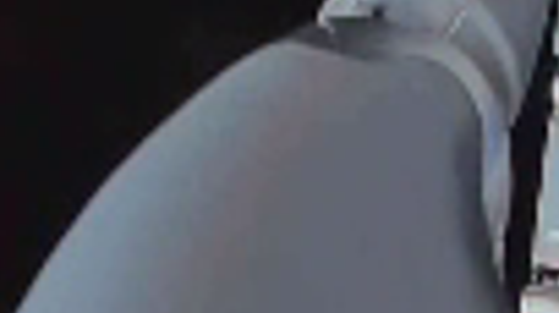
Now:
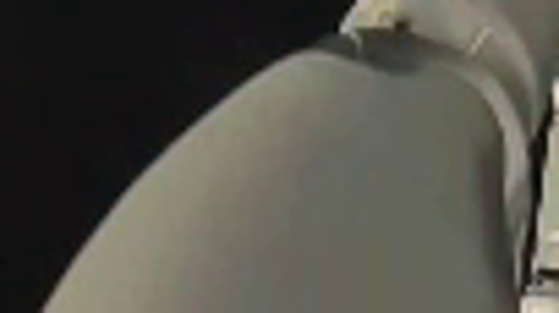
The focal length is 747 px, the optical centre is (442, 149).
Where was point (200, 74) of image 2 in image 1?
[171, 26]
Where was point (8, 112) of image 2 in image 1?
out of view
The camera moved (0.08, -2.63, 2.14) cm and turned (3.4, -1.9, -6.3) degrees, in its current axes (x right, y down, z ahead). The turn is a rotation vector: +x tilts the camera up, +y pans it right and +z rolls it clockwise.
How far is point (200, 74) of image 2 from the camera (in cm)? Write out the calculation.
Match in image 1: (171, 26)
Lens distortion: too large to triangulate
Estimated depth ≈ 76.4 cm
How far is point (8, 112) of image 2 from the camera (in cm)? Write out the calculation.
Match in image 1: out of view, so can't triangulate
Estimated depth ≈ 80.4 cm
